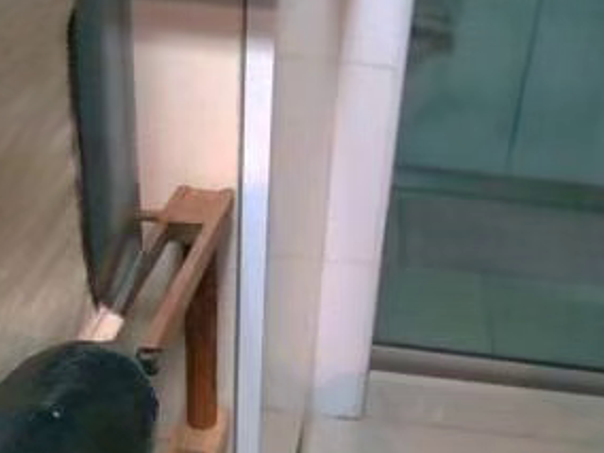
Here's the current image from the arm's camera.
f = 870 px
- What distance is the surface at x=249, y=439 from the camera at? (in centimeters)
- 64.7 cm
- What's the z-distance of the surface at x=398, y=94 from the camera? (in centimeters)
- 102.7 cm
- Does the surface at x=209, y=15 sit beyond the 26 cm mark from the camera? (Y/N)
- Y
